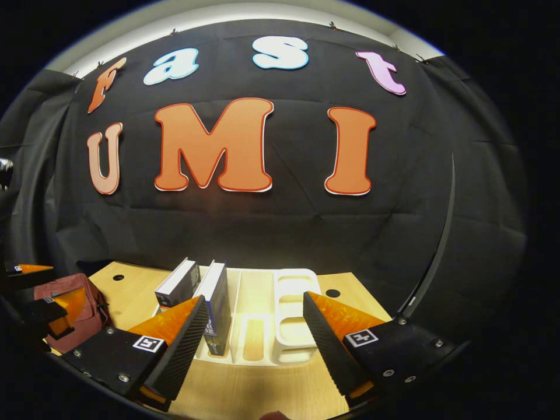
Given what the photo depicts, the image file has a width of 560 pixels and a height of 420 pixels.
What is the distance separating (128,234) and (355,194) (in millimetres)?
786

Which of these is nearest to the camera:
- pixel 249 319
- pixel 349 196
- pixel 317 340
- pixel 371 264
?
pixel 317 340

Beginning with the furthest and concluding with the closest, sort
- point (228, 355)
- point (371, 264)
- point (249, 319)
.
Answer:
point (371, 264) > point (249, 319) > point (228, 355)

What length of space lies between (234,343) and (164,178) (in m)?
0.537

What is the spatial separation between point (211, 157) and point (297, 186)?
0.241m

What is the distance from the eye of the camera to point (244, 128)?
42.5cm

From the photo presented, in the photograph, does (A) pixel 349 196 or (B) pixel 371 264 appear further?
(B) pixel 371 264

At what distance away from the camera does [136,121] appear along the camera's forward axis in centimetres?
38.9

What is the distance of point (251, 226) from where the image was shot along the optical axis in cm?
52.8

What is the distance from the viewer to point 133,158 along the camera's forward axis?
1.381 ft

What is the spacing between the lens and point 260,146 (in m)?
0.444

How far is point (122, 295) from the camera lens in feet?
1.268

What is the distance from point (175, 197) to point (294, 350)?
52.5 centimetres

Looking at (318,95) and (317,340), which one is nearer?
(317,340)

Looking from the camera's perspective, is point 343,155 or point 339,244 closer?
point 343,155

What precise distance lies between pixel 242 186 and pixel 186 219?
0.213 meters

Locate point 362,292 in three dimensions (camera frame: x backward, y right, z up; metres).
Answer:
(-0.560, 0.307, -0.322)

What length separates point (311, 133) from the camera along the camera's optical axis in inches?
17.84

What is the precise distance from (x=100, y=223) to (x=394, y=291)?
4.435 feet

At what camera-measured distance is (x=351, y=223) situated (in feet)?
1.826

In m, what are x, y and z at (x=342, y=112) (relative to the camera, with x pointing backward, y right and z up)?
(-0.450, 0.192, 0.312)

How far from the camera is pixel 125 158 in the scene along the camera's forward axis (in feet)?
1.366

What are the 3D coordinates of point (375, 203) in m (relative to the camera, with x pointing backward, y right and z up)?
(-0.539, 0.305, 0.026)
